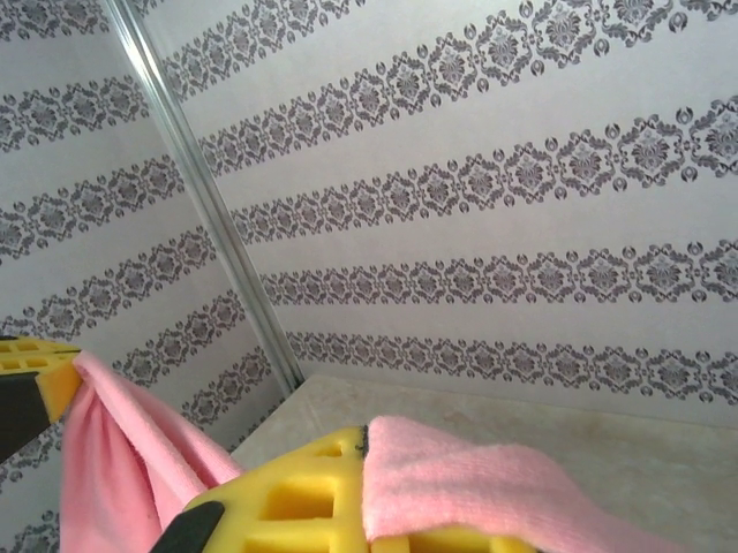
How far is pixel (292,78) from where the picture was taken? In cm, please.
Approx. 63.1 cm.
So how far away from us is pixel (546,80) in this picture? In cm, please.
Approx. 46.0 cm.
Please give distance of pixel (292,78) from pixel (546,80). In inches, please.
Approx. 13.5 in.
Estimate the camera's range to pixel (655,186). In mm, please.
Approx. 450 mm.
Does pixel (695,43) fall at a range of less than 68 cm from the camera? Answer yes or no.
Yes.
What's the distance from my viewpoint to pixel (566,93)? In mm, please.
Approx. 456 mm.
